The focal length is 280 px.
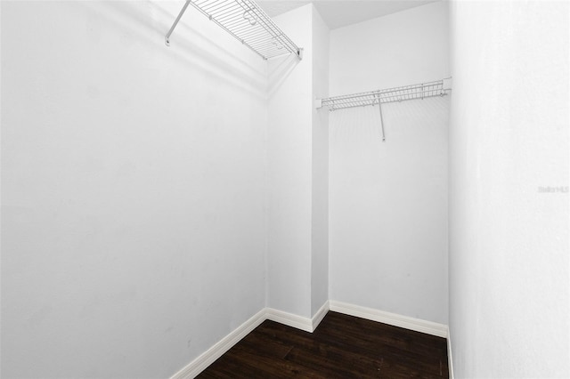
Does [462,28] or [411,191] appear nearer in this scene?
[462,28]

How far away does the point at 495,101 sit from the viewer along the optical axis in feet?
1.48

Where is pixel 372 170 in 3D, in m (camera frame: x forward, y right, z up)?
(2.31, 0.73, 0.16)

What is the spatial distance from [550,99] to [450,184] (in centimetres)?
176

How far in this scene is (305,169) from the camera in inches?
85.0

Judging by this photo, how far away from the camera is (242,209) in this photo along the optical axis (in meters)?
2.09

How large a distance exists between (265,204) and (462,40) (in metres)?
1.73

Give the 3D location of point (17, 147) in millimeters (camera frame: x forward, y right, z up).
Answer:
(951, -915, 145)

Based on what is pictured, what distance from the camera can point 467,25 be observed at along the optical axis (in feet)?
2.64

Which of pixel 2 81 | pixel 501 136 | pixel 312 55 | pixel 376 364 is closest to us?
pixel 501 136

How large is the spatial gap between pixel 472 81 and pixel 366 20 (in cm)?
196

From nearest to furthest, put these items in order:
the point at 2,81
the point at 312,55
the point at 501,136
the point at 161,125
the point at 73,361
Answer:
the point at 501,136
the point at 2,81
the point at 73,361
the point at 161,125
the point at 312,55

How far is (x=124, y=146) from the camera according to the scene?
4.21 feet

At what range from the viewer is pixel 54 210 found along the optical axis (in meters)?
1.05

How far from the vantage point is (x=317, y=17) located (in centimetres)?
221

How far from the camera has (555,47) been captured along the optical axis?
9.4 inches

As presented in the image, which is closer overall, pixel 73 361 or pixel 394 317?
pixel 73 361

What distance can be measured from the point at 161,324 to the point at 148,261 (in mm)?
360

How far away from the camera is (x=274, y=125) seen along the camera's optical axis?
2311 mm

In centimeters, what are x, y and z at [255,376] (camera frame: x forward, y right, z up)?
(166, -18, -112)

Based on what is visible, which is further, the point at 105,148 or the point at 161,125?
the point at 161,125

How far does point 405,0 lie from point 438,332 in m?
2.48

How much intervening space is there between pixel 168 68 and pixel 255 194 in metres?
1.08
